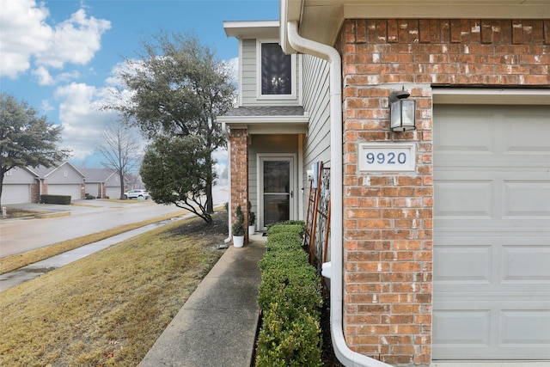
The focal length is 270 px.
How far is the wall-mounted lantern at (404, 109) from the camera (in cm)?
184.2
